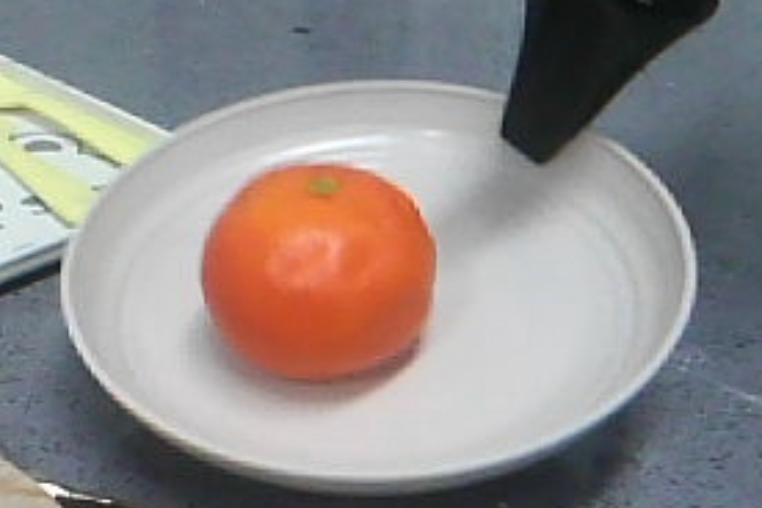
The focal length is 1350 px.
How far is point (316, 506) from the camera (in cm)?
41.1
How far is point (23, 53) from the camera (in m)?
0.716
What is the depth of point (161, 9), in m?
0.780
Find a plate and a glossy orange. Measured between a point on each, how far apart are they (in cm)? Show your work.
Plate: at (564, 294), depth ≈ 45.2 cm
Glossy orange: at (318, 271), depth ≈ 38.9 cm
Gap across the image ≈ 8.2 cm
Depth gap = 45.2 − 38.9 = 6.3 cm
Straight-line distance = √(gap across the image² + depth gap²) = √(8.2² + 6.3²) = 10.3 cm
